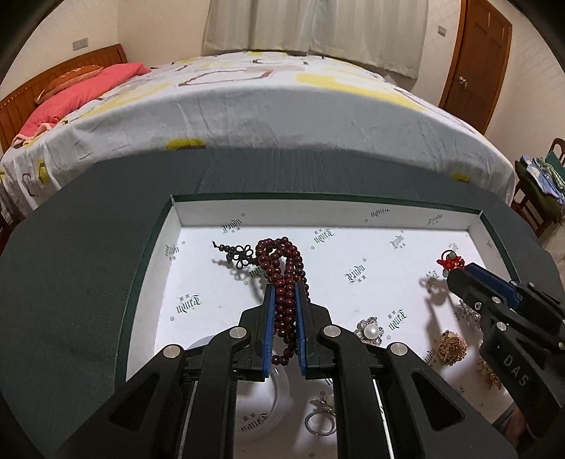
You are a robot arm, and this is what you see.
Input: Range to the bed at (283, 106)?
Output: approximately 29.7 cm
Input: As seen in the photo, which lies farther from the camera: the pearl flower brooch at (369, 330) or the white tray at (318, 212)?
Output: the white tray
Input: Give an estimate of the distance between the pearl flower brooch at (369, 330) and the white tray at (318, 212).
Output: approximately 9.9 cm
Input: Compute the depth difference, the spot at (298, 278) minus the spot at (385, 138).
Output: approximately -19.2 cm
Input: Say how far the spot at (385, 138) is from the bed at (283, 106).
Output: approximately 18.1 cm
